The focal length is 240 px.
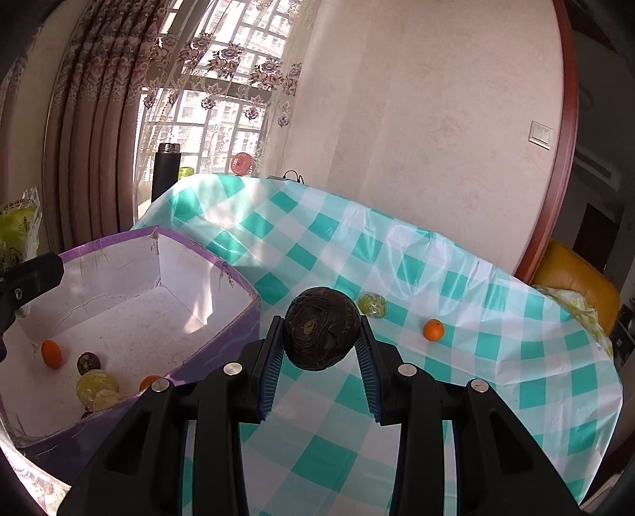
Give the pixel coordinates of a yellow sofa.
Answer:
(576,278)

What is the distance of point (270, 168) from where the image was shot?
1.22 m

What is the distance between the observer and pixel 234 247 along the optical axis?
1.350ft

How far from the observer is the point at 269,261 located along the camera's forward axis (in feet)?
1.44

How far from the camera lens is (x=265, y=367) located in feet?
0.27

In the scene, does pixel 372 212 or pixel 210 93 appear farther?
pixel 210 93

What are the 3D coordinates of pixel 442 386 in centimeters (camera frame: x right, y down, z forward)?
(4.3, 4.4, 7.1)

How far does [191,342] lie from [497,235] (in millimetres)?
940

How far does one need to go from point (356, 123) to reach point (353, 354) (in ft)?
2.99

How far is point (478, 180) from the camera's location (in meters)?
0.73

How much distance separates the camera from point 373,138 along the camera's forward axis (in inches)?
39.61

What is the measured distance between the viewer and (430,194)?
0.89 m

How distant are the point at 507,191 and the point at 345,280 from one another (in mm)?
685

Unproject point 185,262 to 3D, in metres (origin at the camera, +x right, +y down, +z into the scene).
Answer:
(-0.199, -0.001, 0.326)

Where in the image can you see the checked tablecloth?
(496,357)

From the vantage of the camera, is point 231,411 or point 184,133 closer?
point 231,411

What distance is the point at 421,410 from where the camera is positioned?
2.28 inches

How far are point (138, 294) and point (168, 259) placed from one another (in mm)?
89

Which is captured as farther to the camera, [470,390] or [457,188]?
[457,188]
